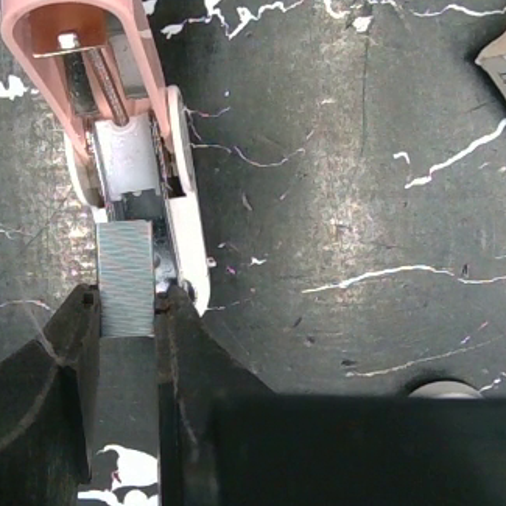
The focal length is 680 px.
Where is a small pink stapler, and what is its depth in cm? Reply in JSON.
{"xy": [77, 35], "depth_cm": 11.2}
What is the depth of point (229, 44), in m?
0.170
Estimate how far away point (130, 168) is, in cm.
16.1
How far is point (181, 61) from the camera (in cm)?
17.3
